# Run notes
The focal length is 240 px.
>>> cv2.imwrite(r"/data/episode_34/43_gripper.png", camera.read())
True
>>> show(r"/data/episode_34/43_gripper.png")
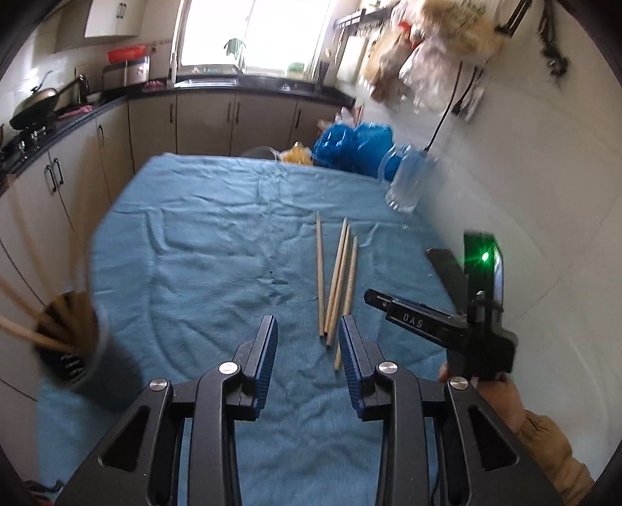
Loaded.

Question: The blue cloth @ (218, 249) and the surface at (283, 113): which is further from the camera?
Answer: The surface at (283, 113).

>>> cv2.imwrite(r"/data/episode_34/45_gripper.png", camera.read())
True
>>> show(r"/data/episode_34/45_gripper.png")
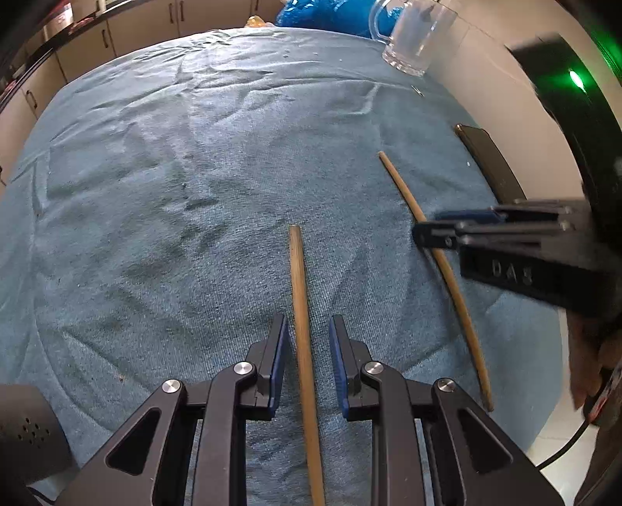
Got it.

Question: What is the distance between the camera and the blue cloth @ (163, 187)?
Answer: Around 138 mm.

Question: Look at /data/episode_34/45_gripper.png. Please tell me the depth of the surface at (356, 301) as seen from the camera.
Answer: Around 141 mm.

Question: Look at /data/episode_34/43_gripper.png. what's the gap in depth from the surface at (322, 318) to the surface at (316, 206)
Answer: Around 169 mm.

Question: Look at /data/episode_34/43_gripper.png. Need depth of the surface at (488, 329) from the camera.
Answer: Around 140 mm.

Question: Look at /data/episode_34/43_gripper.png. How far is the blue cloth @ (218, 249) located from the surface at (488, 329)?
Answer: Around 332 mm.

